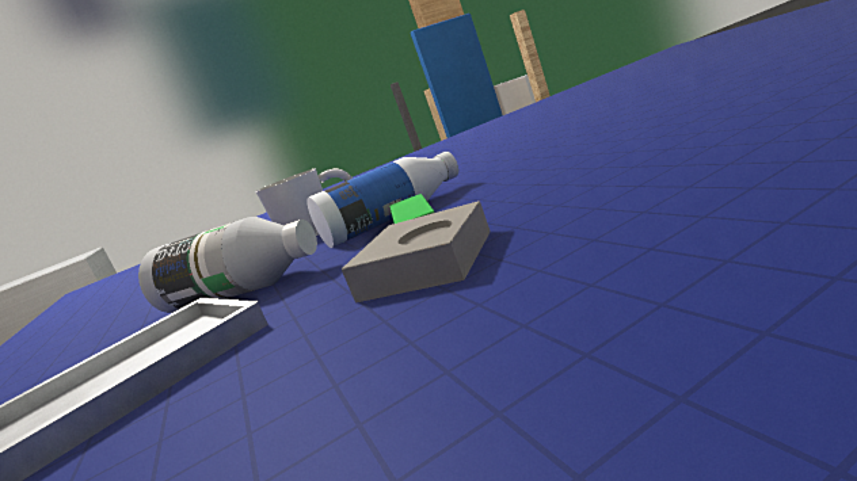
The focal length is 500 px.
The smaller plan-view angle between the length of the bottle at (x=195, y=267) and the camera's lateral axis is 13 deg.
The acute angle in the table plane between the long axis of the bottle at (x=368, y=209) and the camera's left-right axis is 30 deg.
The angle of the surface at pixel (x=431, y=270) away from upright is 0 deg.
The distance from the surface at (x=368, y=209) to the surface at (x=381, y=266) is 19 centimeters.
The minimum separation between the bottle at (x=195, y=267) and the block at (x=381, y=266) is 8 centimeters.
